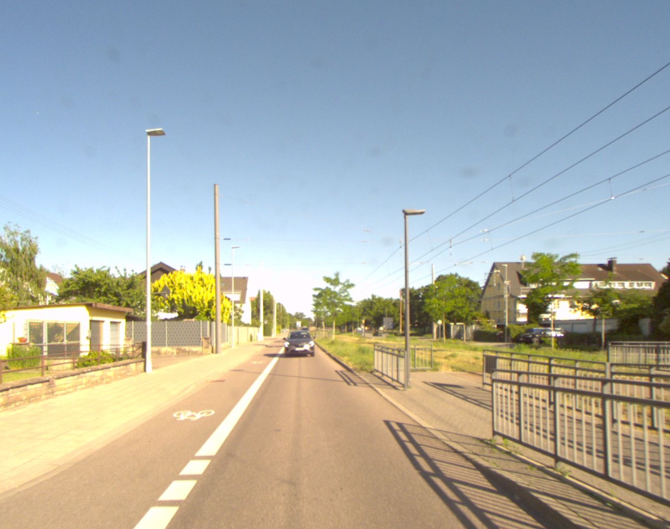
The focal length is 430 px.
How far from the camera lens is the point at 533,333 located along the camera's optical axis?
143 feet

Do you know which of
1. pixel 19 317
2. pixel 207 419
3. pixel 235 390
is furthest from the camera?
pixel 19 317

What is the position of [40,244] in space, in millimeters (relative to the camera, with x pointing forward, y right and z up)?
(41610, -30230, 2021)

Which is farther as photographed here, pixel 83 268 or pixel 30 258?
pixel 30 258

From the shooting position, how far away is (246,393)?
11.1 m

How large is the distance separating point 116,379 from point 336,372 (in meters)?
7.89

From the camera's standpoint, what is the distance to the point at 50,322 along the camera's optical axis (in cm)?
1920

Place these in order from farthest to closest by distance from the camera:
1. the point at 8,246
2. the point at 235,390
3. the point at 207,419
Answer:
the point at 8,246
the point at 235,390
the point at 207,419

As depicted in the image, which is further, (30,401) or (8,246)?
(8,246)

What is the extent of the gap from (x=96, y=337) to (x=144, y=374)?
905 centimetres

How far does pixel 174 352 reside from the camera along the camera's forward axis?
2559 cm

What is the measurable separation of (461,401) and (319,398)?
329 cm

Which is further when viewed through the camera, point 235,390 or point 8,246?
point 8,246

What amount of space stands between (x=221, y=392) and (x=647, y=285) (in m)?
59.7

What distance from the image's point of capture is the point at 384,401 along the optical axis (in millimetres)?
9608

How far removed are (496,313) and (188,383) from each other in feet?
206

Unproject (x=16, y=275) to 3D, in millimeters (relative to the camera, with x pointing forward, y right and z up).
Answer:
(39042, -31083, -977)

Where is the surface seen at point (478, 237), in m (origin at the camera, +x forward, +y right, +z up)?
(24.02, 7.40, 1.23)

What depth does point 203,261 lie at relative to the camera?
39.9 m

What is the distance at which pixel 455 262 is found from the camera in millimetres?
28049

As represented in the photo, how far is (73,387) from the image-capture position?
9.53m

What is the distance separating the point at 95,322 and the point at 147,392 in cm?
1295

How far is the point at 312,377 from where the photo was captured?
1472 cm
